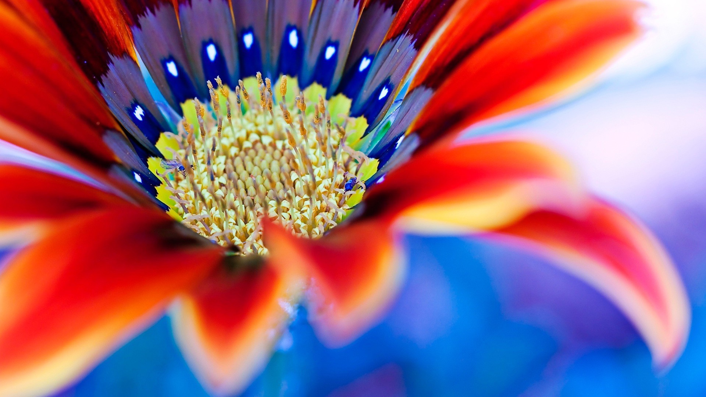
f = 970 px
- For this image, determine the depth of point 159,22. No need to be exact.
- roughly 10 centimetres
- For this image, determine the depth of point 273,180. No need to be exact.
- roughly 10 centimetres
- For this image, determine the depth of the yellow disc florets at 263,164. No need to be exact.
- roughly 10 centimetres
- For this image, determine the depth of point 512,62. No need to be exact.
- roughly 8 centimetres
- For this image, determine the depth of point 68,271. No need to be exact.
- roughly 7 centimetres
